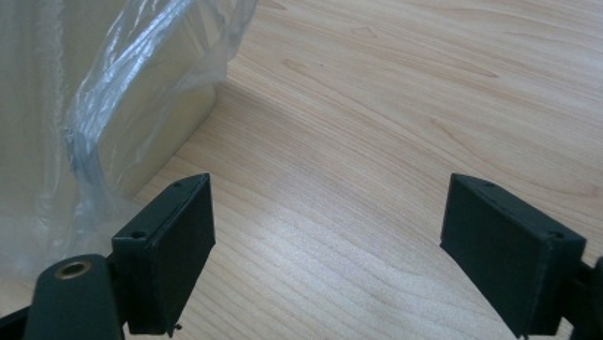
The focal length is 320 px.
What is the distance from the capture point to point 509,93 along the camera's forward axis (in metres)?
0.214

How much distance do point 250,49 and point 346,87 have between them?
8.6cm

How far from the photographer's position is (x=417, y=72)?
229mm

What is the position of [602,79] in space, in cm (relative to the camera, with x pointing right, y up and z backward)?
(20.2, 6.1, -21.3)

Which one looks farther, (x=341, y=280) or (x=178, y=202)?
(x=341, y=280)

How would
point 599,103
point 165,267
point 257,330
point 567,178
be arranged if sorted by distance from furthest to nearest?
point 599,103, point 567,178, point 257,330, point 165,267

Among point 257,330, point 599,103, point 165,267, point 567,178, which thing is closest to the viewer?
point 165,267

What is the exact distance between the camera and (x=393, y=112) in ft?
0.704

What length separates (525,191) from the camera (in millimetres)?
182

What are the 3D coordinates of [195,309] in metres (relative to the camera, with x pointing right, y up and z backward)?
(-0.055, -0.073, -0.165)

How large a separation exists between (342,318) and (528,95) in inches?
7.44

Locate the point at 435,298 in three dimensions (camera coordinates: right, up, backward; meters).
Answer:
(0.067, -0.064, -0.159)

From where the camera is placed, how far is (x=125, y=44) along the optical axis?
114mm

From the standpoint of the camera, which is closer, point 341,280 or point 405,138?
point 341,280

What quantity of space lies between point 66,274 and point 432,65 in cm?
24.1

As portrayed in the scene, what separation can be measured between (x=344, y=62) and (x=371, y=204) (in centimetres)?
11.5

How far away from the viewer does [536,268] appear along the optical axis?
66mm

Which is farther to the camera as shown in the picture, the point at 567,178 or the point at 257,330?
the point at 567,178

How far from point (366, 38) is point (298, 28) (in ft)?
0.183

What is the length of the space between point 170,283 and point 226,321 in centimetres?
10.4

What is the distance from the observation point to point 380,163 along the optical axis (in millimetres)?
197

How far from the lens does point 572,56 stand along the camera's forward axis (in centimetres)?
22.5

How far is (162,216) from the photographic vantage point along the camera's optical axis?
7.4 centimetres
